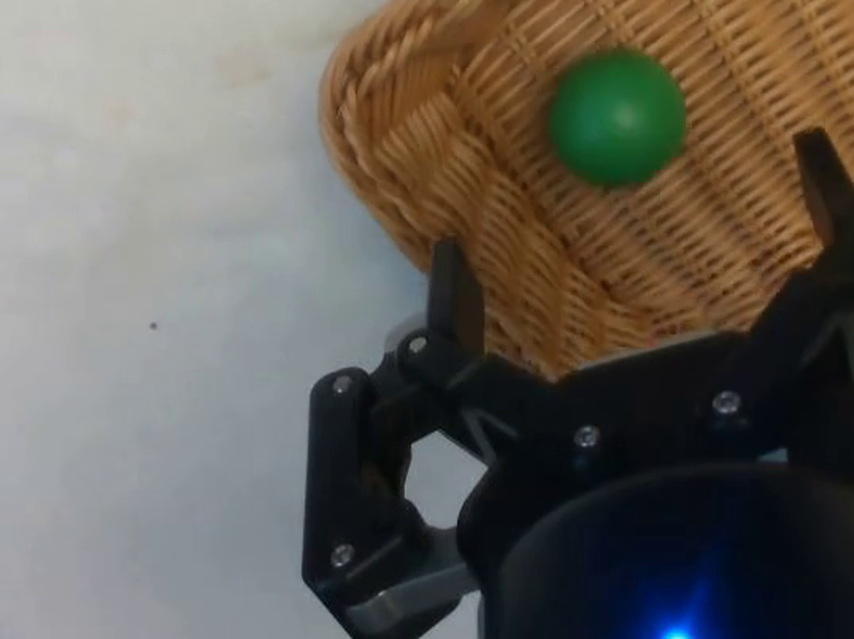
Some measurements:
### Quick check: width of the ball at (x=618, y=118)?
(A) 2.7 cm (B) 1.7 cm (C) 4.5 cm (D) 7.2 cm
(C) 4.5 cm

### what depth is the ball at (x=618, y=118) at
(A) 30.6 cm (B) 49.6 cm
(A) 30.6 cm

